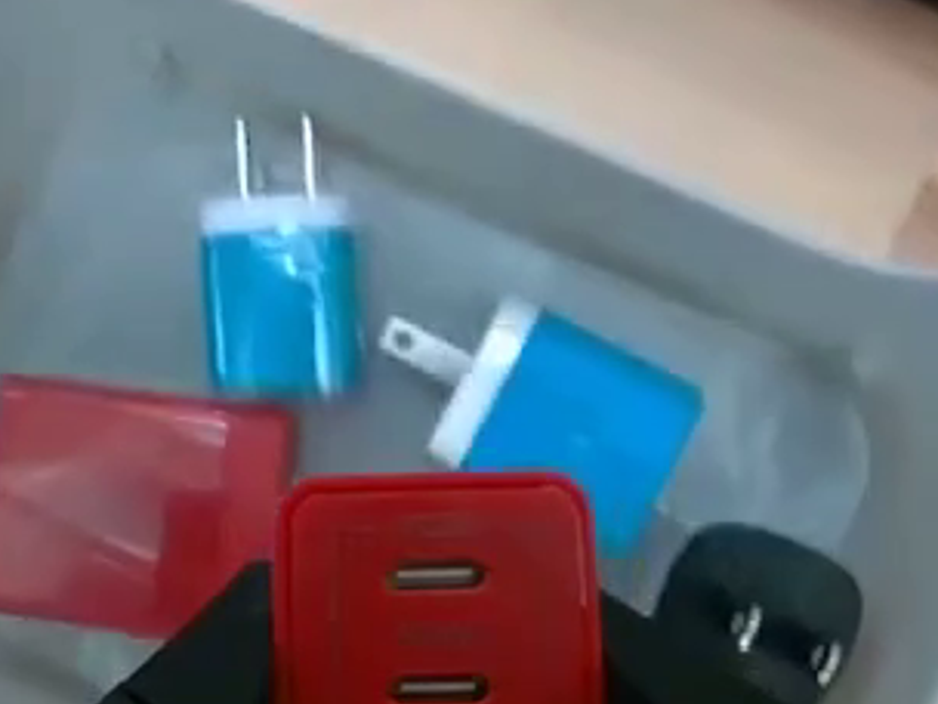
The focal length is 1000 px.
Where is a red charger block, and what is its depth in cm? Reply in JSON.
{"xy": [134, 480], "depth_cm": 18.0}
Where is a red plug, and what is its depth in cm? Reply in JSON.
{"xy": [436, 575], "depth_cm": 8.4}
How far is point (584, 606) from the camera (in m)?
0.083
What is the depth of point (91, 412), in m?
0.181
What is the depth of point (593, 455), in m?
0.166
